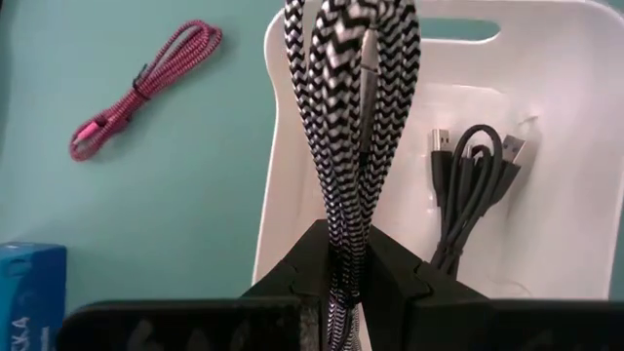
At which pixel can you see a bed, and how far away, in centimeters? I don't see the bed anywhere in the frame.
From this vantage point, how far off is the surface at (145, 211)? 24.5 centimetres
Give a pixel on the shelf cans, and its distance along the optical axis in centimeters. I'd need a view that shows the shelf cans, and this one doesn't.
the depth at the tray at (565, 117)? 14.0 centimetres
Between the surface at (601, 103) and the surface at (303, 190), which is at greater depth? The surface at (303, 190)
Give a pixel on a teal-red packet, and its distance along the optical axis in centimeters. I don't see the teal-red packet anywhere in the frame.
